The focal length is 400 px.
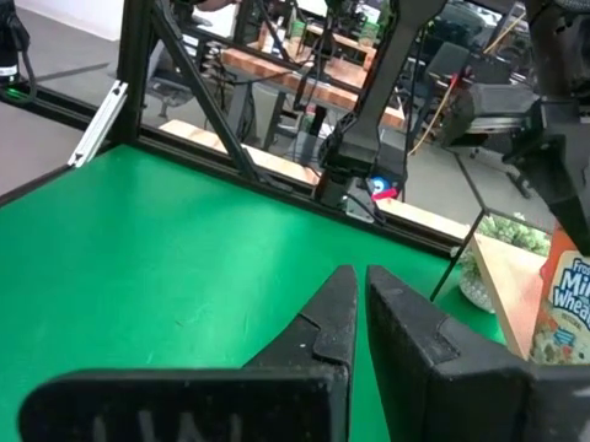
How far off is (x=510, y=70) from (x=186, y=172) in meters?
3.851

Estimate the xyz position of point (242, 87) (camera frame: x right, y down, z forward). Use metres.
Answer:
(-0.215, -0.562, 1.703)

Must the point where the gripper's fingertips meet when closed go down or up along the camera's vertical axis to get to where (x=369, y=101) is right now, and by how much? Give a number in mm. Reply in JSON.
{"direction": "up", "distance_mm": 197}

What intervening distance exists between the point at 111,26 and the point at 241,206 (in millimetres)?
3988

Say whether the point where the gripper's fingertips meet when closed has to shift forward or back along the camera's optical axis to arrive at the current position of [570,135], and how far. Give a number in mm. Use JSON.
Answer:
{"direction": "forward", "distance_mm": 96}

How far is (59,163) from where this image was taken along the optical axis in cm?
62.6

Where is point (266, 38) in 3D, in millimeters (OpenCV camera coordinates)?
(-123, -811, 1782)

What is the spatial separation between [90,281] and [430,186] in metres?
3.376

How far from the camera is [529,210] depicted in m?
3.542

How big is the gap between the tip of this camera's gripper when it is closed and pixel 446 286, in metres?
0.552

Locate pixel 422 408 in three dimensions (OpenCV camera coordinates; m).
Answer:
(0.021, 0.030, 0.063)

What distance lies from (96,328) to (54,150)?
39.3cm

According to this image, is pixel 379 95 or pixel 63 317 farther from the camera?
pixel 379 95

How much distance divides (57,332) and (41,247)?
125mm

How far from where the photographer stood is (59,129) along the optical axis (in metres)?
0.727

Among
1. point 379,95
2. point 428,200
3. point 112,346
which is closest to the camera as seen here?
point 112,346

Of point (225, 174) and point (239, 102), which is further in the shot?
point (239, 102)

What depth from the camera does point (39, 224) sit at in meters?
0.480

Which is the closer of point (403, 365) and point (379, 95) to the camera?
point (403, 365)

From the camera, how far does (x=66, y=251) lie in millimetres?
456

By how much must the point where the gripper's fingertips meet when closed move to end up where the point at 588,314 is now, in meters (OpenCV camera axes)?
(0.156, 0.038, 0.115)

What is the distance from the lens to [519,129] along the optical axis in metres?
0.223

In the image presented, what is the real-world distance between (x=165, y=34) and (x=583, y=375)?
68.1 centimetres

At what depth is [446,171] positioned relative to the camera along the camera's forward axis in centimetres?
397.2

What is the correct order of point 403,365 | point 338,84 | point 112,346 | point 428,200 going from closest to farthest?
point 403,365 → point 112,346 → point 338,84 → point 428,200

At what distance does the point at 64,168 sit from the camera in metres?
0.591

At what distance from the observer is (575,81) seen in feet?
0.700
